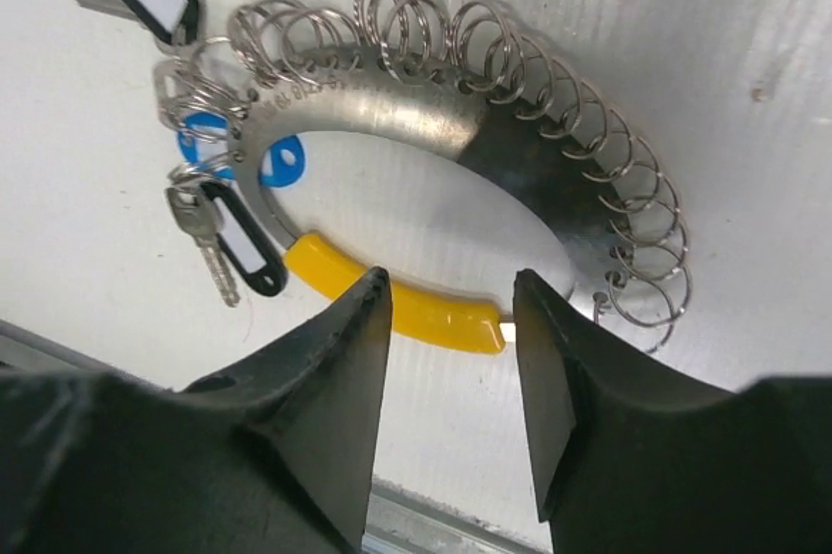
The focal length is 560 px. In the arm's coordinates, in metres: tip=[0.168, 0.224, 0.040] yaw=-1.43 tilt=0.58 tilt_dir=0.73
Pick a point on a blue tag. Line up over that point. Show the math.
Blue tag: pixel (287, 154)
Going straight down, the gripper lands at: (481, 242)
Error right in the picture ≈ -0.069 m
Error up in the picture ≈ 0.020 m
Picture right, in the arm's axes = (cos(yaw), sin(yaw)) = (cos(-1.43), sin(-1.43)) = (0.140, -0.990)
Picture up, in the arm's axes = (-sin(yaw), cos(yaw)) = (0.990, 0.140)
Move = error right × picture right + error up × picture up = -0.069 × (0.140, -0.990) + 0.020 × (0.990, 0.140) = (0.010, 0.071) m
Goal = tip + move = (0.168, 0.224) + (0.010, 0.071) = (0.178, 0.295) m
Distance to move = √(0.010² + 0.071²) = 0.072 m
Lined up already (within 0.02 m)? 0.072 ≥ 0.02, so no
